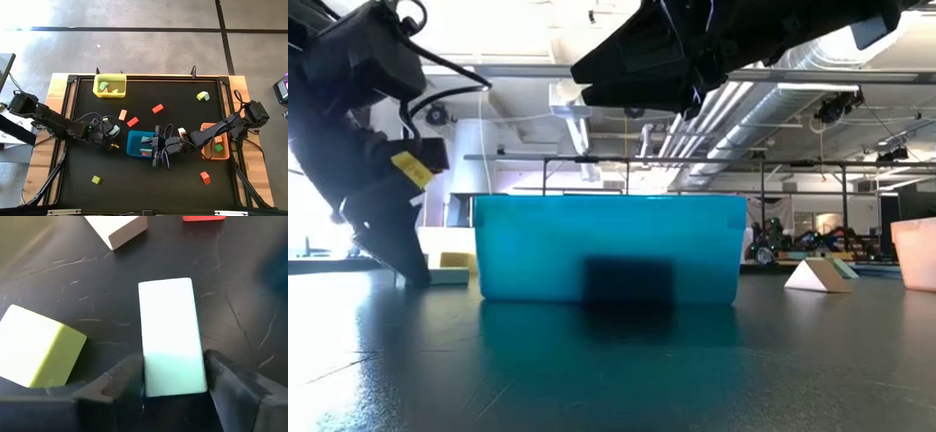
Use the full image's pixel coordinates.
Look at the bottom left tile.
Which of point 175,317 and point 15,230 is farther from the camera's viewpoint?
point 15,230

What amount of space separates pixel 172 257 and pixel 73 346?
0.075 metres

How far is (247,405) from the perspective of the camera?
0.207 feet

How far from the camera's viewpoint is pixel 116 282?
0.117m

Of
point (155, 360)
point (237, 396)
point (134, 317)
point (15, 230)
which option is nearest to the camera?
point (237, 396)

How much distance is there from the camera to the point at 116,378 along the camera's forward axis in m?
0.071

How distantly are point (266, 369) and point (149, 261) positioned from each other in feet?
0.290

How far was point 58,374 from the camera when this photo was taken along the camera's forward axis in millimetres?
99

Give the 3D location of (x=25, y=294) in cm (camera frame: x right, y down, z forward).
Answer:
(-7.1, -1.8, 12.3)

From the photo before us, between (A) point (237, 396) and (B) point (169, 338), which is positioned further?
(B) point (169, 338)

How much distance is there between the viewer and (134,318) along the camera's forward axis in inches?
4.36

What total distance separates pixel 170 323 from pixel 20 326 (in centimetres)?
6.7

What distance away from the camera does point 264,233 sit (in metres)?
0.111

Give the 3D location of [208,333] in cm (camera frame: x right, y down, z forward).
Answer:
(3.5, 0.5, 10.3)

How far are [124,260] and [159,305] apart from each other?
0.043 m

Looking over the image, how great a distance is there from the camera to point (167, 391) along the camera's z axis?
86mm

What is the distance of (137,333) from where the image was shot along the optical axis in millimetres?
109

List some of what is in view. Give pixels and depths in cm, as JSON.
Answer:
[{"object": "lime cube", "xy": [30, 347], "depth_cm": 8.7}, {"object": "pale green bar", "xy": [170, 336], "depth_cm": 9.1}]
